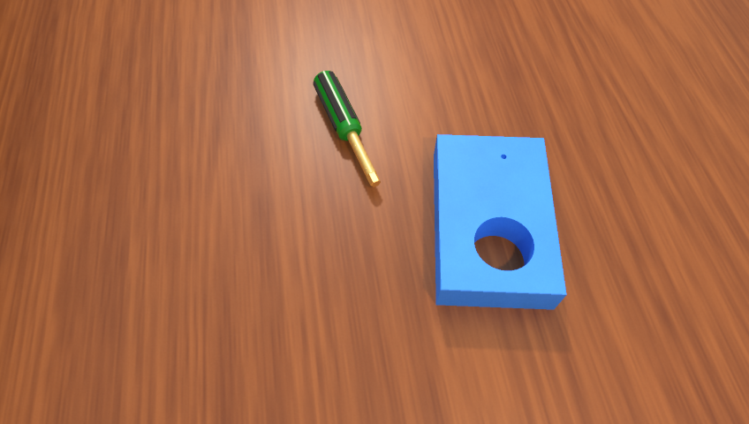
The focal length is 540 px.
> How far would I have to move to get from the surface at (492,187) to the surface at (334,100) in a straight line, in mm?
168 millimeters
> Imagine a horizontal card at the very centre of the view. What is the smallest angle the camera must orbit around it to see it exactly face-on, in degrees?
30 deg
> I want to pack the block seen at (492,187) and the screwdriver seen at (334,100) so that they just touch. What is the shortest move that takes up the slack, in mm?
47 millimeters
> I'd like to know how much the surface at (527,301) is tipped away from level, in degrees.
90 deg
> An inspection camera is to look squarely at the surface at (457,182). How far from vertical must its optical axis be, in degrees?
0 deg
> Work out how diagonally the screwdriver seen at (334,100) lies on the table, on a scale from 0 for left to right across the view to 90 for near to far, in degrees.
68 deg
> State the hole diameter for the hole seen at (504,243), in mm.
46 millimeters
